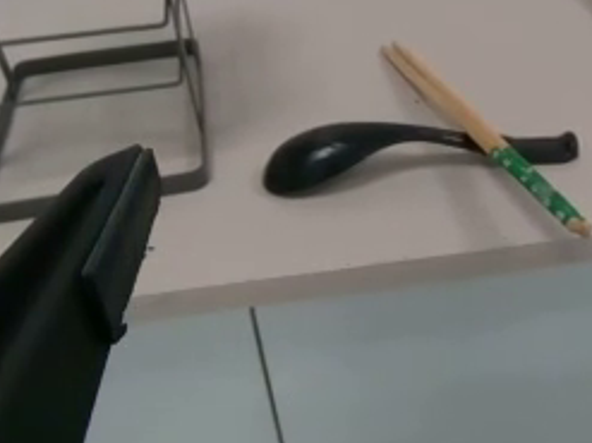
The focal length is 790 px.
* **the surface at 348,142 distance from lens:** 39.4 cm
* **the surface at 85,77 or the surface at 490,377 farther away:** The surface at 85,77
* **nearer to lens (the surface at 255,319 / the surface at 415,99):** The surface at 255,319
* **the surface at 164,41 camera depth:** 54.8 cm
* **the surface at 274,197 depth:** 40.4 cm
